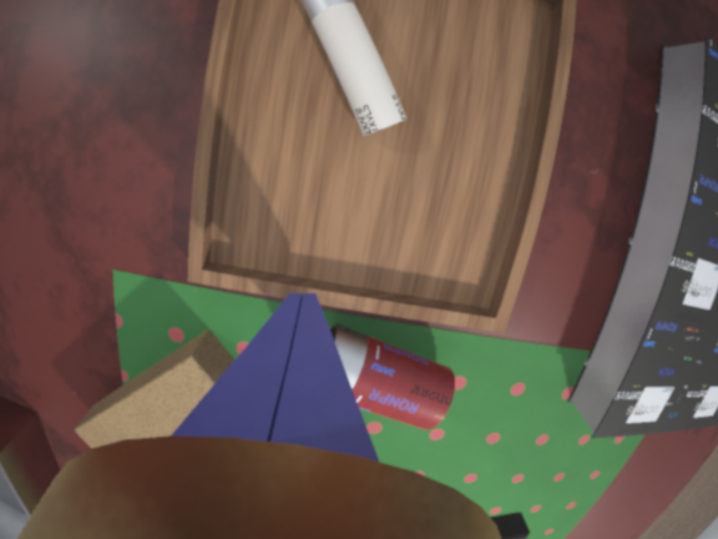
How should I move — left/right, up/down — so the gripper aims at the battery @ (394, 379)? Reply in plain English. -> 0.039 meters to the right and 0.026 meters down.
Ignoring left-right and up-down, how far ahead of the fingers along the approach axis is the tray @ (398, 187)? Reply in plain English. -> The tray @ (398, 187): 0.012 meters.
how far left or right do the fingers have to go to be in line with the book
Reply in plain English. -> 0.171 meters to the right, more or less.
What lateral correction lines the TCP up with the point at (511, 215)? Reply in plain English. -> Probably 0.094 meters to the right.
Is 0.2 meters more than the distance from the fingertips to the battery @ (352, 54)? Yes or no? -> Yes
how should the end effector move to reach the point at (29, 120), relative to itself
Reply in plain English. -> Estimate: 0.152 meters to the left, 0.098 meters up and 0.023 meters forward.
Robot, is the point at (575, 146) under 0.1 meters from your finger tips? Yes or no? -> No
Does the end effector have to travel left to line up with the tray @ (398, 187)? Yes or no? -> No
